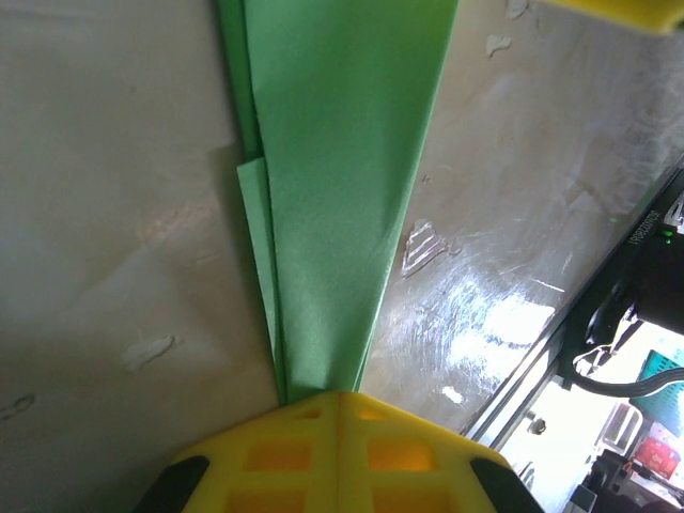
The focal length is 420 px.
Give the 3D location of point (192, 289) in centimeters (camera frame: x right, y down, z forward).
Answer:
(-2.0, 0.4, 6.0)

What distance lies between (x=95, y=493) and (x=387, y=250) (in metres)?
0.06

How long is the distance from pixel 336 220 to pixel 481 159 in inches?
2.04

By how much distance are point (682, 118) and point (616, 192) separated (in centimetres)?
10.1

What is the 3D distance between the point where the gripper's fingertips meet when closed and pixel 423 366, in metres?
0.04

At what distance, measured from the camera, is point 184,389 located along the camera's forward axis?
0.07 m

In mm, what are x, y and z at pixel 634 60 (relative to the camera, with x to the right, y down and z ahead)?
(114, -76, 158)

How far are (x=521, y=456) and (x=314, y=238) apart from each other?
0.26 metres

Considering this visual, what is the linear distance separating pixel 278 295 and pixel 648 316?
0.29 metres

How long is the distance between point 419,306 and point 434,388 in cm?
4.0

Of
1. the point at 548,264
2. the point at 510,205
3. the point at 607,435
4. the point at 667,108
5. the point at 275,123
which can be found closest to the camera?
the point at 275,123

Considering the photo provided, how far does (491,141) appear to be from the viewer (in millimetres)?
104

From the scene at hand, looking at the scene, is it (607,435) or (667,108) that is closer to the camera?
(667,108)

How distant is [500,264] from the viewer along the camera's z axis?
13.5 cm

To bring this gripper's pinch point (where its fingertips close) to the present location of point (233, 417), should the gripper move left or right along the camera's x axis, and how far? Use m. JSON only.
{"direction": "left", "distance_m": 0.019}

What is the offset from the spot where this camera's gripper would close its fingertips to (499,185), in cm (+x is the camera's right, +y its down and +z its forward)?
(4.5, -5.5, 2.2)

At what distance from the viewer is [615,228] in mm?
233

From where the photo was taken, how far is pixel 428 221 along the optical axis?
97 millimetres

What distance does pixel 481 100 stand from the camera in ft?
0.31

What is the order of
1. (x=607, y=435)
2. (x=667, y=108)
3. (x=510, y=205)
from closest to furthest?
(x=510, y=205)
(x=667, y=108)
(x=607, y=435)

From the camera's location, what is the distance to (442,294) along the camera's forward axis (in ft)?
0.38

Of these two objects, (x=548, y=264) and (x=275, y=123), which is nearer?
(x=275, y=123)

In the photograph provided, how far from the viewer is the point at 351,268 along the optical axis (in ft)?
0.26

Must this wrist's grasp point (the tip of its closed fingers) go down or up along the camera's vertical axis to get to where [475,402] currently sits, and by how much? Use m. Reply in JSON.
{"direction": "down", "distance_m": 0.022}

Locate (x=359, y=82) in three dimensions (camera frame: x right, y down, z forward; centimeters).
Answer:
(0.4, -2.7, 6.5)

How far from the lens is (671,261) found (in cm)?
25.7
